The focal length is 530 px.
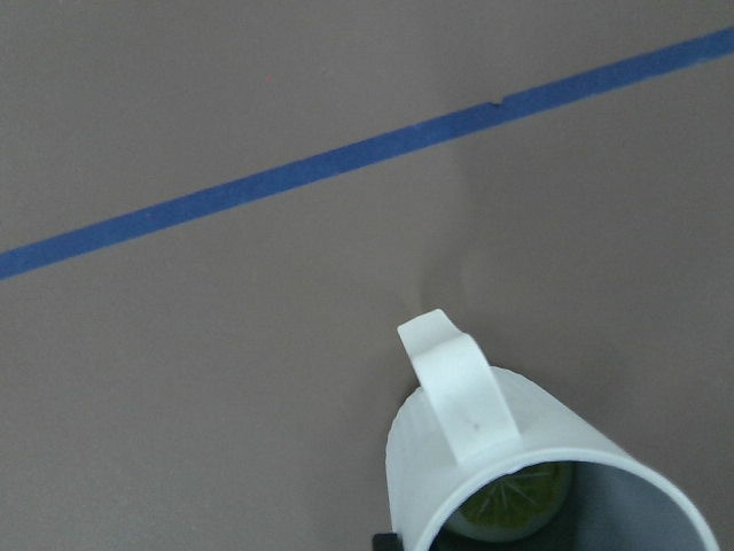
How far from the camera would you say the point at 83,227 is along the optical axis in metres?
0.21

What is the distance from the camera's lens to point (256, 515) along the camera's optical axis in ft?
0.77

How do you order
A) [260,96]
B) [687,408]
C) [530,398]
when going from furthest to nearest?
[687,408]
[260,96]
[530,398]

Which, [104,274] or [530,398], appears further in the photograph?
[104,274]

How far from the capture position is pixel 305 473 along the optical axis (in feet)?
0.76

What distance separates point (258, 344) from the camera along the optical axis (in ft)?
0.73

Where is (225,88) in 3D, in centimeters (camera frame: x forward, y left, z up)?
(20.9, 5.6, 7.4)

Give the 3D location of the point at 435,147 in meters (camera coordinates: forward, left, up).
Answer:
(0.215, -0.027, 0.053)

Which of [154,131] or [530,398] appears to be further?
[154,131]

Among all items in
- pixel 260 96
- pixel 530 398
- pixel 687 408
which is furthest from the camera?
pixel 687 408

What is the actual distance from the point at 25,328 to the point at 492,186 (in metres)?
0.20

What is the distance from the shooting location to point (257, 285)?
22.0 cm

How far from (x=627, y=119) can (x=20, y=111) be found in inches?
9.51

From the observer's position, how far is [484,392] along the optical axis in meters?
0.15

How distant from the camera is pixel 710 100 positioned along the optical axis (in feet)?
0.71

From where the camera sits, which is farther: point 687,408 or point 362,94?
point 687,408

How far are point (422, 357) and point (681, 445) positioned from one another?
0.15 m

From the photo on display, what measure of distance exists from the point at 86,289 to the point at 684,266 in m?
0.25

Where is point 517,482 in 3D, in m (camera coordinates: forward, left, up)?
(0.206, -0.058, -0.079)

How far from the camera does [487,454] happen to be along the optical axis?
0.14m

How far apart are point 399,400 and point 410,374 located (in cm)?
1.2

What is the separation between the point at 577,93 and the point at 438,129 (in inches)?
2.26

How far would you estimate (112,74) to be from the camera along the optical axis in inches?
8.15
